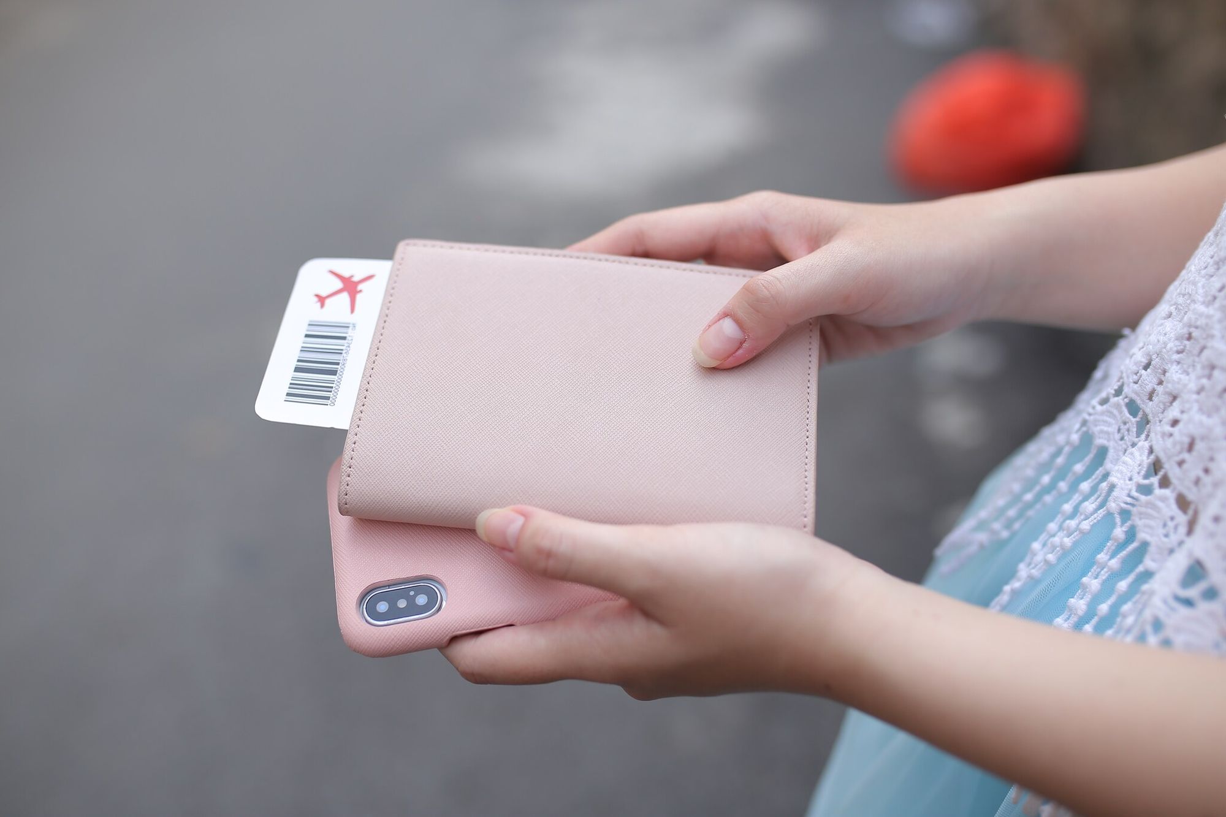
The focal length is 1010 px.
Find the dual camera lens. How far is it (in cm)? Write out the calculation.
Position in the image: (402, 602)
Endpoints: (361, 610), (442, 594)
Size in pixels = sqrt((442 - 361)^2 + (610 - 594)^2) = 83 px
Actual size: about 2.6 cm
Distance = focal length * actual size / size in pixels = 1010 * 2.6 / 83 = 31.6 cm
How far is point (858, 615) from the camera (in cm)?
26.1
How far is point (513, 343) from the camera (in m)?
0.326
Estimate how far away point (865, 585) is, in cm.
26.6
